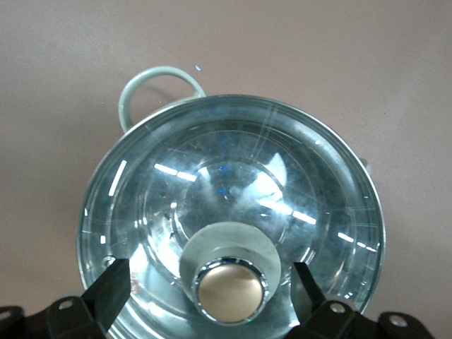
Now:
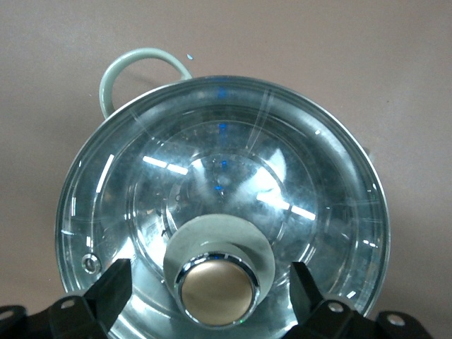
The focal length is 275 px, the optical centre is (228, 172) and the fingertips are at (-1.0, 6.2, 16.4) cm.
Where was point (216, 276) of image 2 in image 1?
[229, 278]
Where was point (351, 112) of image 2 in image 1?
[350, 123]
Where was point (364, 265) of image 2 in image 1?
[361, 268]
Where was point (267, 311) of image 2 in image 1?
[272, 310]
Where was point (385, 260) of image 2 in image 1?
[381, 264]
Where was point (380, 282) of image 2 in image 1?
[375, 284]
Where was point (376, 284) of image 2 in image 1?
[372, 286]
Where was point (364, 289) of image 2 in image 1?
[360, 290]
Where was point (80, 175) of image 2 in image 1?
[101, 183]
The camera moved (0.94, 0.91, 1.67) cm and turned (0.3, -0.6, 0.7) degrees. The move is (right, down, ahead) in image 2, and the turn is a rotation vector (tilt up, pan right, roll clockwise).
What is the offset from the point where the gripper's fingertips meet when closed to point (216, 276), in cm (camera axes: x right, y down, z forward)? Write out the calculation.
In image 1: (229, 278)
Lens distortion: small
Corrected for the turn = (229, 278) rotated by (-0.3, 0.6, -0.7) degrees = (233, 280)
Parallax in x = 233 - 216 = 17 px
Pixels from centre = 233 - 228 = 5 px
Depth = (focal length * move right - pixels from centre * move ahead) / parallax = (275 * 0.94 - 5 * 1.67) / 17 = (258.5 - 8.35) / 17 = 250.15 / 17 = 14.7 cm
Right of the camera = (x - centre x) * depth / focal length = (216 - 228) * 14.7 / 275 = -0.6 cm
Down from the camera = (y - centre y) * depth / focal length = (276 - 172) * 14.7 / 275 = 5.6 cm
From the fingertips = (right, down, depth) - fingertips = (-0.6, 5.6, 14.7) - (-1.0, 6.2, 16.4) = (0.4, -0.6, -1.7) cm
Between the fingers? yes
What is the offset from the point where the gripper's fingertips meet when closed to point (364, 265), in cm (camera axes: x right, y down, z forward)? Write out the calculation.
In image 1: (361, 268)
Lens distortion: small
Corrected for the turn = (361, 268) rotated by (-0.3, 0.6, -0.7) degrees = (366, 268)
Parallax in y = 268 - 265 = 3 px, too small to triangulate
Depth: about 19.8 cm
Right of the camera: about 10.0 cm
Down from the camera: about 6.8 cm
From the fingertips = (right, down, depth) - fingertips = (10.0, 6.8, 19.8) - (-1.0, 6.2, 16.4) = (11.0, 0.6, 3.4) cm
Between the fingers? no
